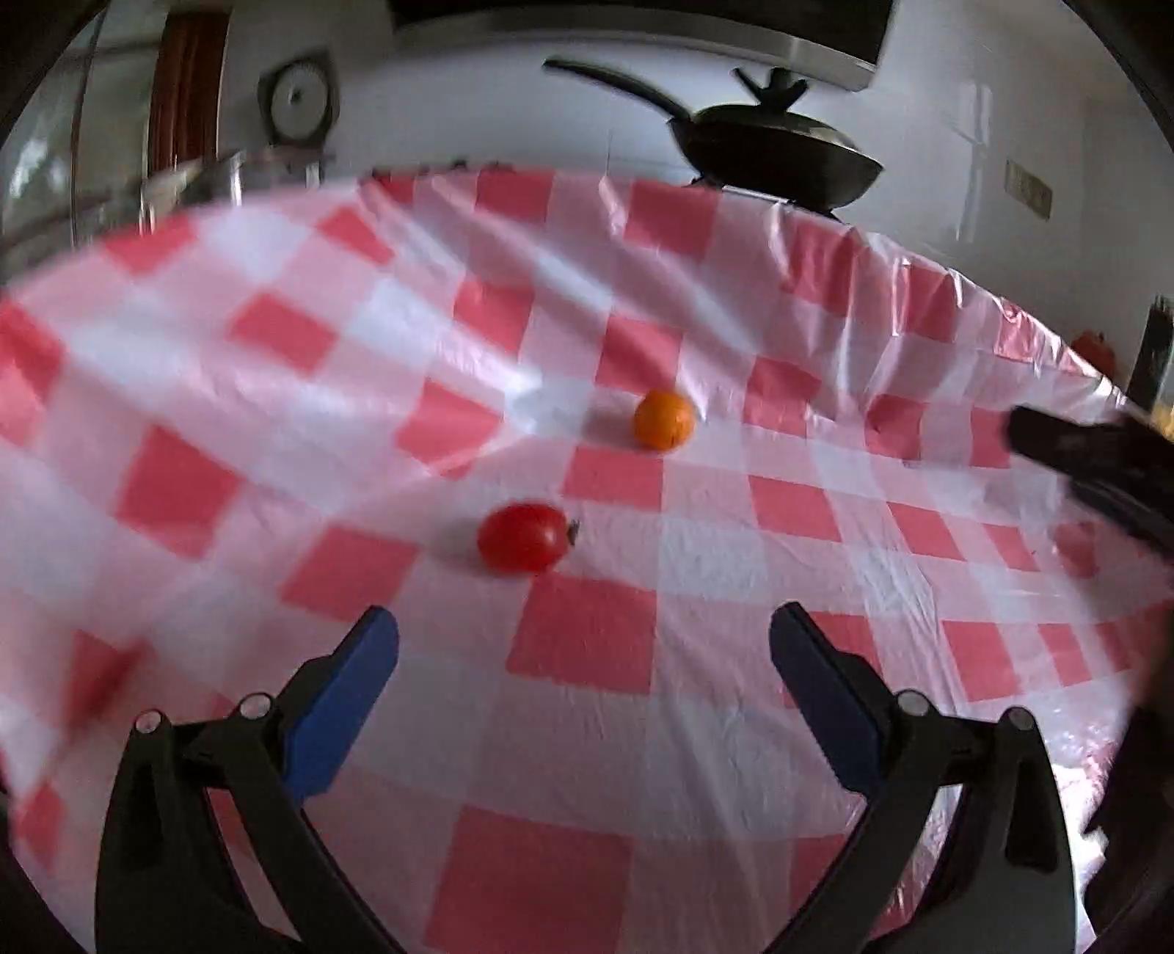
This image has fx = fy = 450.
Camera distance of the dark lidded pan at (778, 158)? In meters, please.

0.382 meters.

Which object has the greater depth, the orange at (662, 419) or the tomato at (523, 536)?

The orange.

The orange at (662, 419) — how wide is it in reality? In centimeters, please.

4.0 centimeters.

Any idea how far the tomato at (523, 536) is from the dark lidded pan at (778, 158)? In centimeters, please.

50.4 centimeters.

